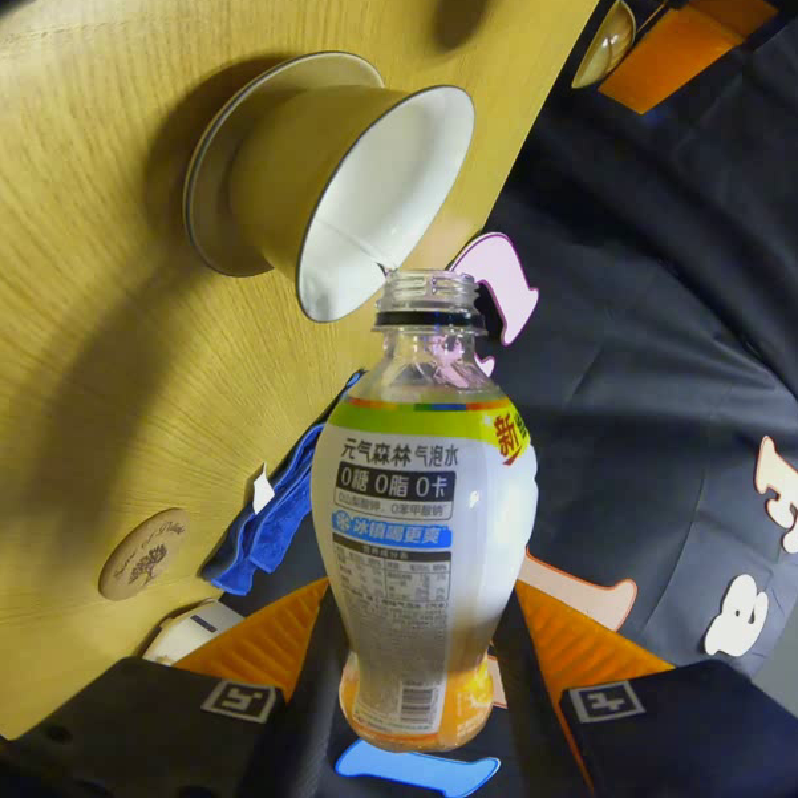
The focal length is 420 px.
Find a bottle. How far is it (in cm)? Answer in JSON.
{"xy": [426, 454], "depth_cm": 9.3}
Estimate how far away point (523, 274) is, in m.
0.943
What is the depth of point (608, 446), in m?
0.845
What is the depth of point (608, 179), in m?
0.788
